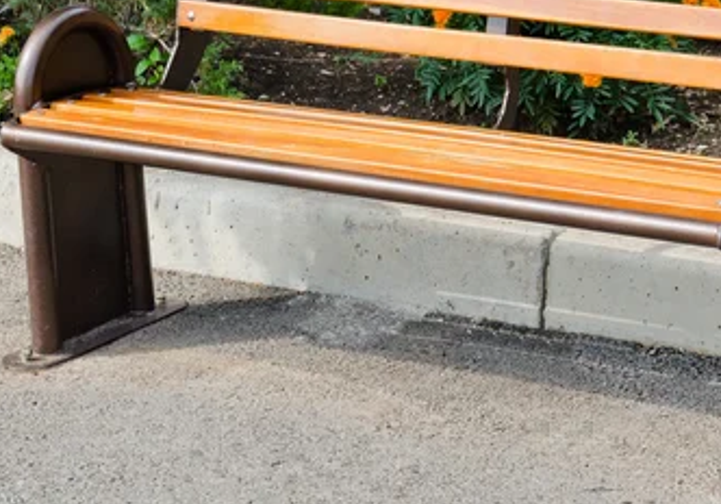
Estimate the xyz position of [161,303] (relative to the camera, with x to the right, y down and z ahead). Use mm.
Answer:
(-475, 122, 4770)

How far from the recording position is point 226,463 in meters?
3.92

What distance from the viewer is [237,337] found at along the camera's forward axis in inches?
181

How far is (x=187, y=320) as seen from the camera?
4.71m

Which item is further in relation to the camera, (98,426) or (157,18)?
(157,18)

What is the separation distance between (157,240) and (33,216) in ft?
2.15

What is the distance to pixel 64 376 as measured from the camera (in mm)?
4397

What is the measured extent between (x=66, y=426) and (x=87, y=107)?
0.74 meters

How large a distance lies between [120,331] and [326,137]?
0.78 meters

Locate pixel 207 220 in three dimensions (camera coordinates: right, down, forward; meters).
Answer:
(-0.38, -0.08, 4.94)

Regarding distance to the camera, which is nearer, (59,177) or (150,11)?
(59,177)

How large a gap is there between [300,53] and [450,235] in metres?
1.67

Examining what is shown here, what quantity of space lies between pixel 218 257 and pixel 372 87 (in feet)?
3.31

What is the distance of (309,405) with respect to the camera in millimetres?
4199

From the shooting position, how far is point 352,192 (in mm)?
3871

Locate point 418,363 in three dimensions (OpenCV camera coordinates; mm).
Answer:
(128, 248, 4412)

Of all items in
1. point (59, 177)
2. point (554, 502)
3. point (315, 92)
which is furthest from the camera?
point (315, 92)

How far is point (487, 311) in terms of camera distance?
15.1 ft

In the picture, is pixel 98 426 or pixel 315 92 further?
pixel 315 92

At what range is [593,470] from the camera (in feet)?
12.7

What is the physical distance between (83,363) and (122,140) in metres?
0.59

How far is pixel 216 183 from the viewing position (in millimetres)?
4929

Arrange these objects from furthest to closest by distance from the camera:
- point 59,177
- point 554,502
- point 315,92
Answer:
point 315,92 > point 59,177 > point 554,502
